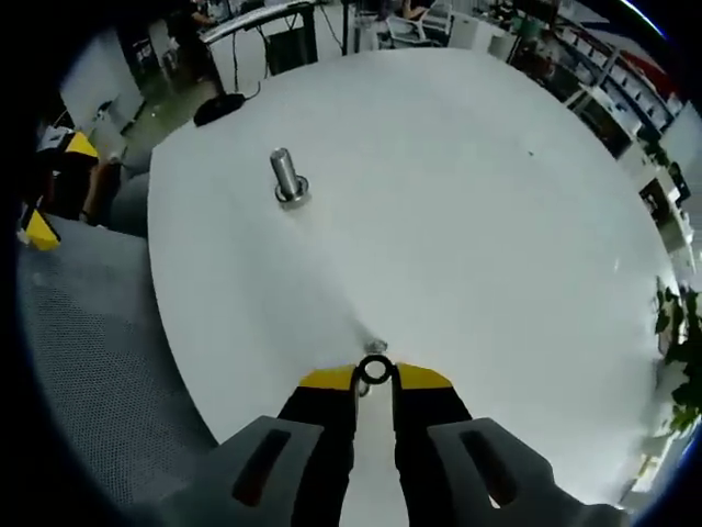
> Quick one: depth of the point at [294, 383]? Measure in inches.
About 6.7in from the camera.
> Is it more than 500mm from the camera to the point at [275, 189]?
no
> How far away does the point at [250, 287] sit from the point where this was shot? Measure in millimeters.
It's roughly 198mm from the lens.
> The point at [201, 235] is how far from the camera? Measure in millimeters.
The camera is 216mm from the point at [201, 235].
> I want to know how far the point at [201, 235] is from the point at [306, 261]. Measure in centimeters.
My estimate is 13.8cm.
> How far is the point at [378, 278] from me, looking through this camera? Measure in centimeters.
Approximately 20.6cm.
